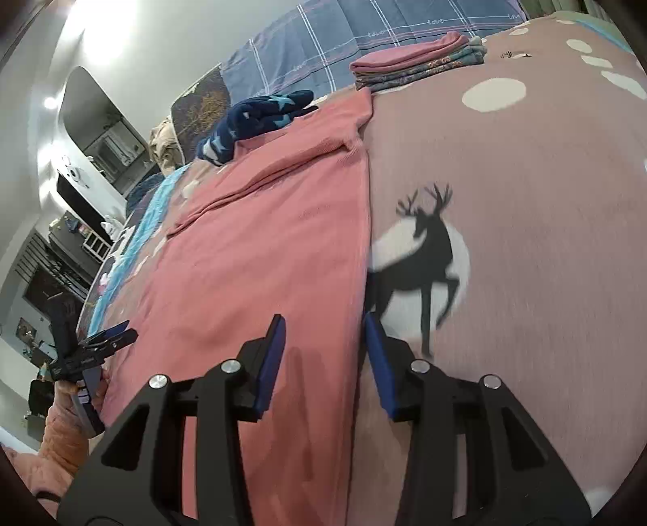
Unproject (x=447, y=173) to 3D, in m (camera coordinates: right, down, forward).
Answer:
(0.080, -0.053, 0.140)

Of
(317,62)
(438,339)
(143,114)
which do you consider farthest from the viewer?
(143,114)

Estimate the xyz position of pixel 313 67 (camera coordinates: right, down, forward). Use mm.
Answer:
(-41, -769, 799)

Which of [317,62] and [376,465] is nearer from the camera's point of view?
[376,465]

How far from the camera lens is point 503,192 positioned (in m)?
0.108

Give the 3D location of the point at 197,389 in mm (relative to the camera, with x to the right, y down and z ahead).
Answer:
(-43, 45, 67)

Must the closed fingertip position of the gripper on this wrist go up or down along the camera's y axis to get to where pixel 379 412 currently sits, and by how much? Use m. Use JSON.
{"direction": "down", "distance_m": 0.029}

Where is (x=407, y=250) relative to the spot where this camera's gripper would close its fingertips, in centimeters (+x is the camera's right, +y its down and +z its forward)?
(4.4, -4.0, 0.1)

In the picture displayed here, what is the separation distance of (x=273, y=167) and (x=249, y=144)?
186 mm

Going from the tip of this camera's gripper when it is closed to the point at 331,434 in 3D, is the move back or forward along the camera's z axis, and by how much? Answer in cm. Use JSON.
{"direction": "back", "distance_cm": 4.2}

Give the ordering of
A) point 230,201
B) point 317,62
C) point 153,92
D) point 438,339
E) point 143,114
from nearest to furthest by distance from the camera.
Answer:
point 438,339
point 230,201
point 317,62
point 153,92
point 143,114

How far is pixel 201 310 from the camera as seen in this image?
7.51 inches

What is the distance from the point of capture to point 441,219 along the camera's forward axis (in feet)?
0.417

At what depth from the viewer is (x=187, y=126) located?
115.0 cm

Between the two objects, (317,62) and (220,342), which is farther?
(317,62)

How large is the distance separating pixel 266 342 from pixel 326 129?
0.272m

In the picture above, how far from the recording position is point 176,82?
1.094m

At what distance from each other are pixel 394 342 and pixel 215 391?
0.222ft

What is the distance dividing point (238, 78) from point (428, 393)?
54.15 inches

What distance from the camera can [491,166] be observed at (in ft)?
0.393

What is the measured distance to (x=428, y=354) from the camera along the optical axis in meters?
0.093

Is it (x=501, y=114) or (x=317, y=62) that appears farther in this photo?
(x=317, y=62)

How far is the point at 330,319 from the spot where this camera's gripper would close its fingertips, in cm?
0.9

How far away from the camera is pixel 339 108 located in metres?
0.323

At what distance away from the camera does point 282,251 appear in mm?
178

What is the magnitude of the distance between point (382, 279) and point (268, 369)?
0.244 feet

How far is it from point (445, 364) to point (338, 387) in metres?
0.048
